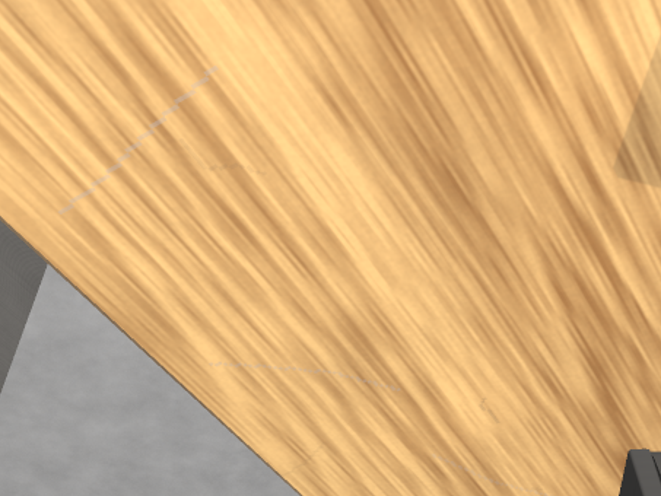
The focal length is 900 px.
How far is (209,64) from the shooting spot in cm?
9.9

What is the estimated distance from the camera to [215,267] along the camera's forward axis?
4.64 inches

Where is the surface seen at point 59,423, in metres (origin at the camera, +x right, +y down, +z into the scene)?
(-0.410, 0.266, 1.378)

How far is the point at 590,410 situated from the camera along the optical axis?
0.14 metres

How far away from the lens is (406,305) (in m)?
0.12

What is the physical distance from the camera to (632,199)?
11.1 centimetres

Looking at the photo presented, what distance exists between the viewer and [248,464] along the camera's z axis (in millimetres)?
1448

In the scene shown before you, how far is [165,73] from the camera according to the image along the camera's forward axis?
10.0 cm

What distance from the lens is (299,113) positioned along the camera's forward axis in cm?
10.3

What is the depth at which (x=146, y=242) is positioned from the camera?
0.12 m
